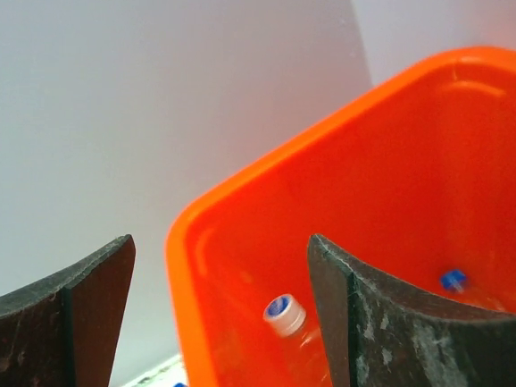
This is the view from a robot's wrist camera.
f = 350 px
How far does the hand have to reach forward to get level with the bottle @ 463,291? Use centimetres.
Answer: approximately 11.1 centimetres
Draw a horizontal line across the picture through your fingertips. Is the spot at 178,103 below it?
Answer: no
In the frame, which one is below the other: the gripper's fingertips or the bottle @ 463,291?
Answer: the bottle @ 463,291
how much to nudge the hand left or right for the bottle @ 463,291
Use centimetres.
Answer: 30.1 centimetres to the right
